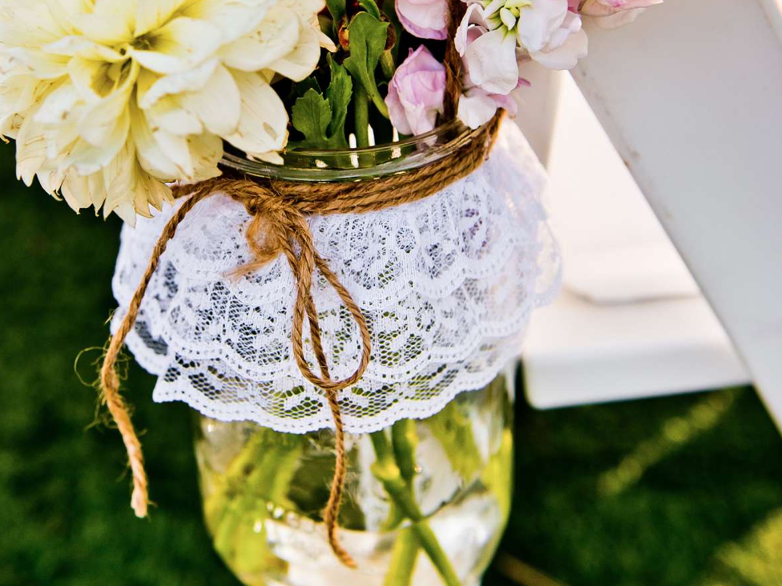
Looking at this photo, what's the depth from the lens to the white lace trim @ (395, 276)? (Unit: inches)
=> 12.7in.
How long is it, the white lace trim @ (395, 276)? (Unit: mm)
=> 104mm.
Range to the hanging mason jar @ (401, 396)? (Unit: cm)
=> 33.5cm.
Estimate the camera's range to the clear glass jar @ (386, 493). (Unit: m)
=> 0.368m.
